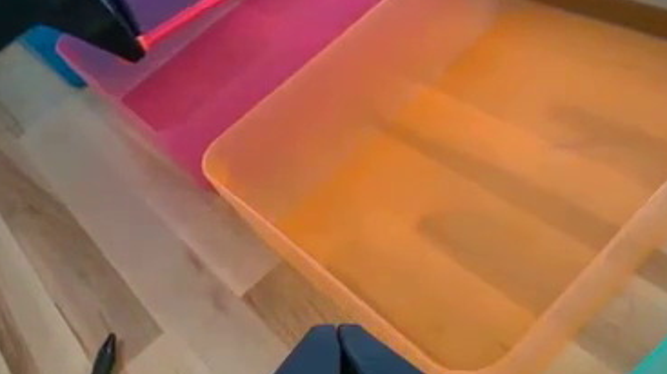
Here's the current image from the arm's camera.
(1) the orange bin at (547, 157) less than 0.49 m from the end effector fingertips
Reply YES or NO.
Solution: YES
